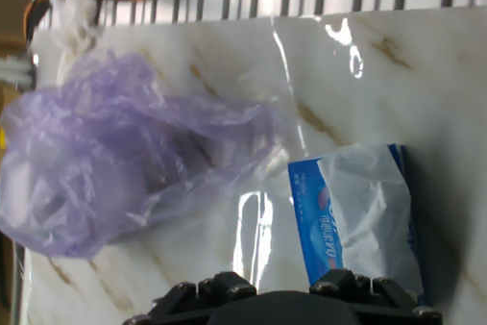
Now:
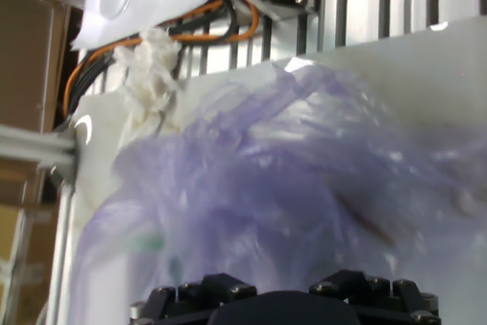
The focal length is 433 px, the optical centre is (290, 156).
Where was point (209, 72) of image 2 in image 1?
[117, 24]
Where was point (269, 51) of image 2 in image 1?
[155, 14]
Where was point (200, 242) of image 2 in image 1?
[55, 168]
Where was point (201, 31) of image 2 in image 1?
out of view
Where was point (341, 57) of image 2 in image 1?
[197, 30]
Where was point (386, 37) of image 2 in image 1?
[226, 18]
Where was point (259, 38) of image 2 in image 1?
[150, 2]
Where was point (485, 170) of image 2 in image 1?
[266, 131]
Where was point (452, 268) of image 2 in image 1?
[243, 192]
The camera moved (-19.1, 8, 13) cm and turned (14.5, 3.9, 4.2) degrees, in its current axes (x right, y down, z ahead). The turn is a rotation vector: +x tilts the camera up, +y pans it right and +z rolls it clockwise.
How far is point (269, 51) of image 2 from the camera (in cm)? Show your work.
In image 1: (155, 14)
Lens distortion: small
Corrected for the turn = (155, 14) rotated by (-14.5, -3.9, -4.2) degrees = (123, 137)
Parallax in x = 123 - 269 = -146 px
Pixels from centre = 123 - 290 = -167 px
Depth = (focal length * move right - pixels from centre * move ahead) / parallax = (433 * (-19.1) - (-167) * 13) / (-146) = (-8270.3 - (-2171)) / (-146) = -6099.3 / (-146) = 41.8 cm
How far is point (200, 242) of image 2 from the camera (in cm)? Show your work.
In image 1: (55, 168)
Lens distortion: small
Corrected for the turn = (55, 168) rotated by (-14.5, -3.9, -4.2) degrees = (9, 304)
Parallax in x = 9 - 200 = -191 px
Pixels from centre = 9 - 290 = -281 px
Depth = (focal length * move right - pixels from centre * move ahead) / parallax = (433 * (-19.1) - (-281) * 13) / (-191) = (-8270.3 - (-3653)) / (-191) = -4617.3 / (-191) = 24.2 cm
